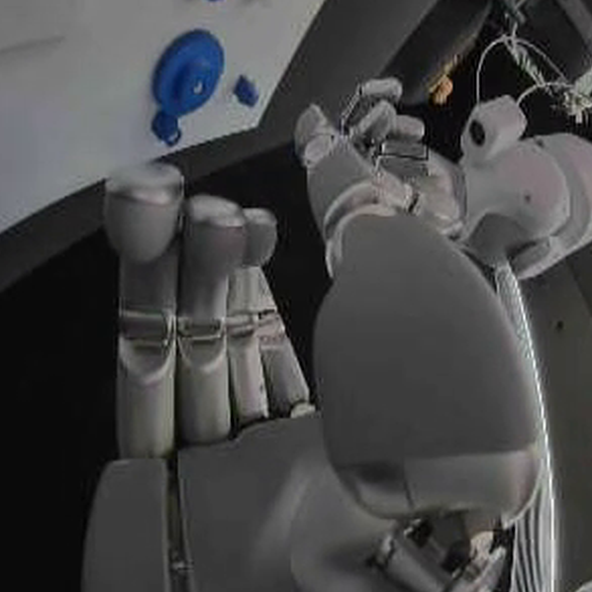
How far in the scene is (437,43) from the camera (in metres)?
0.90

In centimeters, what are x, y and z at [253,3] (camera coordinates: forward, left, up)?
(16.1, 3.7, 18.2)

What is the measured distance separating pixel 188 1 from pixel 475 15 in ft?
4.28

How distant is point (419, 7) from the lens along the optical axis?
1.249 ft

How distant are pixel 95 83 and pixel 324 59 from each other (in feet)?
1.05

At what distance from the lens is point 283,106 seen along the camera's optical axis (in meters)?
0.36

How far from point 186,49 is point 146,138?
7.6 centimetres

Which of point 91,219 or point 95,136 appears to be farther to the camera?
point 91,219

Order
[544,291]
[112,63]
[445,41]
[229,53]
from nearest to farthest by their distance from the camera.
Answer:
[112,63]
[229,53]
[445,41]
[544,291]

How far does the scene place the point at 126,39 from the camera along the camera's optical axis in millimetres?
113

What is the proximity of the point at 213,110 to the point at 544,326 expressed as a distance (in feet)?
7.96

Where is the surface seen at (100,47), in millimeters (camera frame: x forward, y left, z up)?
(104, 114, 107)

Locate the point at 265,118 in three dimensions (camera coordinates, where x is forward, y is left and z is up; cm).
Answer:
(34.8, 4.5, 20.0)

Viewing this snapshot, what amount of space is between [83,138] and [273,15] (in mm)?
177

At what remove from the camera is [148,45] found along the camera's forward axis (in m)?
0.13

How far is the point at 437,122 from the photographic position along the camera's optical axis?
2.08 m

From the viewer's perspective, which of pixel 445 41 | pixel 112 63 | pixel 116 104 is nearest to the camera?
pixel 112 63

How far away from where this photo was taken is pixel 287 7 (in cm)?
18.8

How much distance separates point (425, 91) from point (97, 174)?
1.56 metres

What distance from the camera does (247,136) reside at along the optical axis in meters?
0.35

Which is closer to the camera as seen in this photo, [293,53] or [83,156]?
[83,156]

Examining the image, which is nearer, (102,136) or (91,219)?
(102,136)

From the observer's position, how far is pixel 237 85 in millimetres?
228
